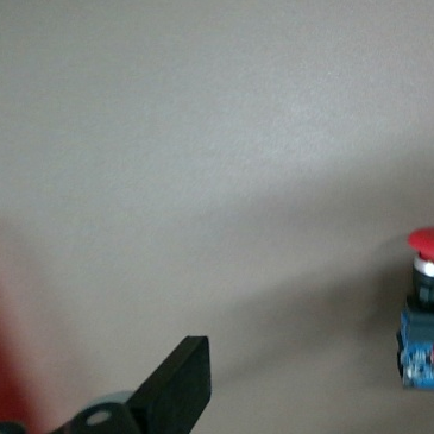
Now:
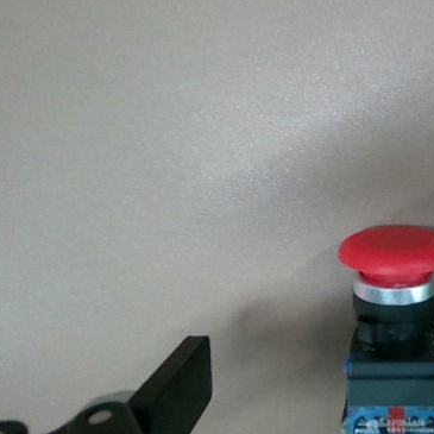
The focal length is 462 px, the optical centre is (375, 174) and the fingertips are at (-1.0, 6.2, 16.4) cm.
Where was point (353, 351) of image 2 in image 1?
[410, 306]
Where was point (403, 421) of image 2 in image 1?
out of view
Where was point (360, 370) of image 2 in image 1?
[417, 318]
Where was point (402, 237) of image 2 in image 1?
out of view
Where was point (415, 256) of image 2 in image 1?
out of view
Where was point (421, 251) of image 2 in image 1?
out of view
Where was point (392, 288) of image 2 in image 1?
out of view
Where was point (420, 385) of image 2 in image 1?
out of view
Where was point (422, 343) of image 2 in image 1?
out of view
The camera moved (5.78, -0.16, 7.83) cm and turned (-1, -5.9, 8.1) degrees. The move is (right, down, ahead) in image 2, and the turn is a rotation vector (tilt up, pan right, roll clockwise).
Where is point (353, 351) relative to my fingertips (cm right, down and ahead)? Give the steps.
Match in image 1: (410, 306)
Lens distortion: small
Corrected for the turn = (410, 306) rotated by (1, 5.9, -8.1) degrees = (476, 290)
Shift in x = 476 - 353 = 123 px
Pixels from centre = 476 - 375 = 101 px
Depth = (focal length · move right - pixels from centre · move ahead) / shift = (462 · 5.78 - 101 · 7.83) / 123 = (2670.36 - 790.83) / 123 = 1879.53 / 123 = 15.3 cm
Right of the camera = (x - centre x) · depth / focal length = (353 - 375) · 15.3 / 462 = -0.7 cm
Down from the camera = (y - centre y) · depth / focal length = (351 - 174) · 15.3 / 462 = 5.9 cm
From the fingertips = (right, down, depth) - fingertips = (-0.7, 5.9, 15.3) - (-1.0, 6.2, 16.4) = (0.3, -0.3, -1.1) cm
Would the fingertips close on that exact spot? yes
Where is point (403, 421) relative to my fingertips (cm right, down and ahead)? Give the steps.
Match in image 1: out of view, so can't triangulate
Depth by eye ≈ 14.7 cm
Right of the camera = (x - centre x) · depth / focal length = (403 - 375) · 14.7 / 462 = 0.9 cm
Down from the camera = (y - centre y) · depth / focal length = (421 - 174) · 14.7 / 462 = 7.9 cm
From the fingertips = (right, down, depth) - fingertips = (0.9, 7.9, 14.7) - (-1.0, 6.2, 16.4) = (1.9, 1.7, -1.7) cm
Would the fingertips close on that exact spot? maybe
